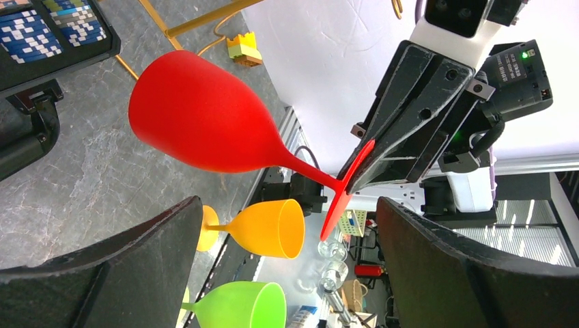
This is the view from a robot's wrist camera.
Find the distance between the spot at (448, 206) and the camera. Answer in centimeters. Return JSON. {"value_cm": 54.4}
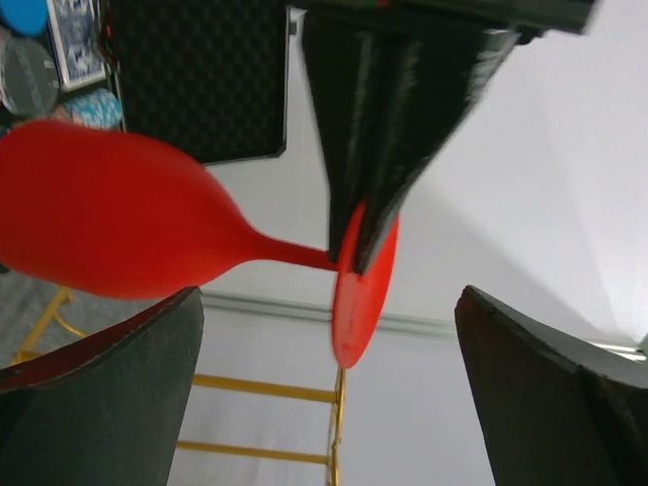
Find the distance between the spot at (564, 175) and the camera. Answer in centimeters. Return JSON. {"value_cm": 67.3}
